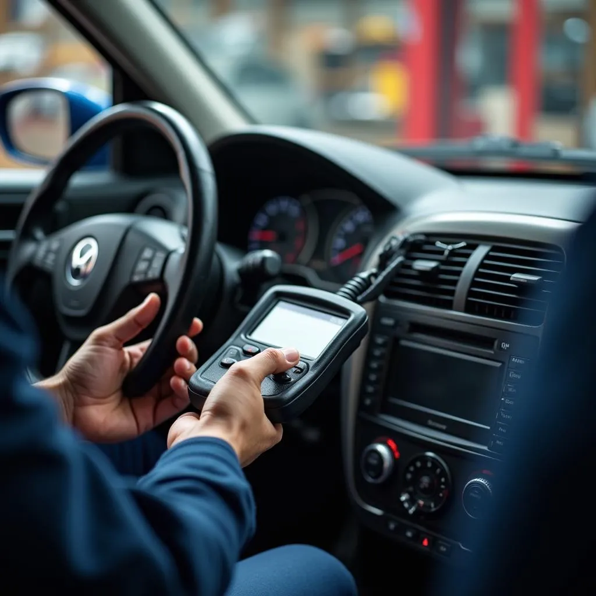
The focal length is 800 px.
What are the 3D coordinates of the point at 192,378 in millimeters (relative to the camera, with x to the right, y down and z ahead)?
(-133, 100, 1006)

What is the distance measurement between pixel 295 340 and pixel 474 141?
0.96 m

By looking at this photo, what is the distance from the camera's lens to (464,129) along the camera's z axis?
376 cm

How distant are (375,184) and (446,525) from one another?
629 mm

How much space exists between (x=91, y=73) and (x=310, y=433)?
6.11ft

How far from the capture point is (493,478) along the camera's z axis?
3.70ft

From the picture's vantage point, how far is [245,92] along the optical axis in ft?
11.7

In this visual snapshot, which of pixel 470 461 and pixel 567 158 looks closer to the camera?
pixel 470 461

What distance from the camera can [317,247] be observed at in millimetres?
1744

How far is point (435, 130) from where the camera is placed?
12.1ft

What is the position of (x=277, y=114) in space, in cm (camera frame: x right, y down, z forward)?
(-8, -70, 304)

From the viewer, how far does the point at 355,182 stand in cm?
150

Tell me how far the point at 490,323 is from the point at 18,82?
4.84ft

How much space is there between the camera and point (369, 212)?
5.04 ft

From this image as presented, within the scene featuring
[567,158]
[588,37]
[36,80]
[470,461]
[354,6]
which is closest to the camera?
[470,461]

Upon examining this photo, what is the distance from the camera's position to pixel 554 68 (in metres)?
3.65

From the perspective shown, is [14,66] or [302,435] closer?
[302,435]

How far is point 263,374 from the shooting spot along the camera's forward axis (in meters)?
0.86

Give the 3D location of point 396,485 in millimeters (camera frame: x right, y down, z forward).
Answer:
(159, 304, 1298)

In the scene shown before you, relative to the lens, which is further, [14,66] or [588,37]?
[588,37]

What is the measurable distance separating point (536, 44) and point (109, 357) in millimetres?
3049

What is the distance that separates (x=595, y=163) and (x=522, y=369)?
70cm

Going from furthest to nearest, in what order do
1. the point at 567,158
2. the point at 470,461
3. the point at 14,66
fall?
the point at 14,66, the point at 567,158, the point at 470,461
